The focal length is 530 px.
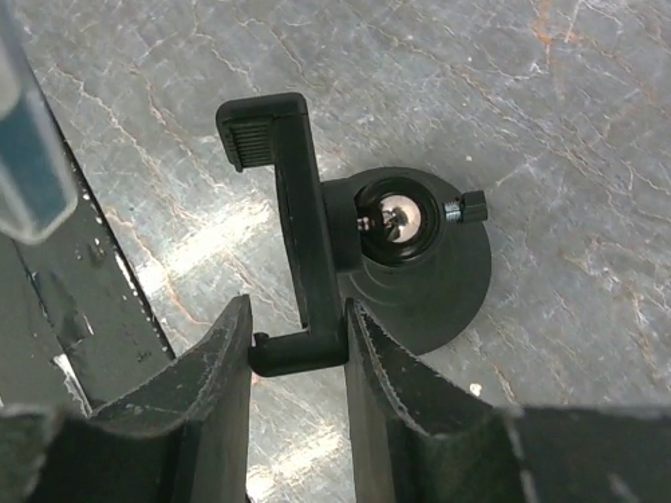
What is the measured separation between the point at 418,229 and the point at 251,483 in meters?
0.212

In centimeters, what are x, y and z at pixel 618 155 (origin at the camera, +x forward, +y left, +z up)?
(31.1, -16.5, 5.6)

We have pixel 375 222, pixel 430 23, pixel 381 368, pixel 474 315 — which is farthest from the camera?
pixel 430 23

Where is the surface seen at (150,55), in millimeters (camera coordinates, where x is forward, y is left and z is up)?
(344, 125, 133)

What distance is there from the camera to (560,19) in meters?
0.320

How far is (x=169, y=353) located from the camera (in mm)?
326

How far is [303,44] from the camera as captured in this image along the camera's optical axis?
0.334 m

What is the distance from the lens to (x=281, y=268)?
324 millimetres

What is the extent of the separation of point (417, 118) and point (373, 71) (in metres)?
0.041

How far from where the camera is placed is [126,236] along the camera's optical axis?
335 mm

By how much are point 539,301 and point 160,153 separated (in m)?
0.253

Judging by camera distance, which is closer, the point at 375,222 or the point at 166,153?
the point at 375,222

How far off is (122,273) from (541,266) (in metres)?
0.258

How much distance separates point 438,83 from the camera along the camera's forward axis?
0.324m

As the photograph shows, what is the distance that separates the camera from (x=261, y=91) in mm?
335

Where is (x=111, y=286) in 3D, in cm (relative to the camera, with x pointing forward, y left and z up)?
(33.2, 14.5, -2.3)

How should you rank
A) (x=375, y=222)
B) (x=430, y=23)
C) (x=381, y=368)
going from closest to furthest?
(x=381, y=368) → (x=375, y=222) → (x=430, y=23)

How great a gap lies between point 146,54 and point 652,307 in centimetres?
35.0

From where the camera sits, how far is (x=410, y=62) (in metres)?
0.327

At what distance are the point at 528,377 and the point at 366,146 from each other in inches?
6.53

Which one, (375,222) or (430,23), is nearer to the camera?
(375,222)

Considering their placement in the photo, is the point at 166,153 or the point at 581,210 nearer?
the point at 581,210

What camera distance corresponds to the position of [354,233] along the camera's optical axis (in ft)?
0.481
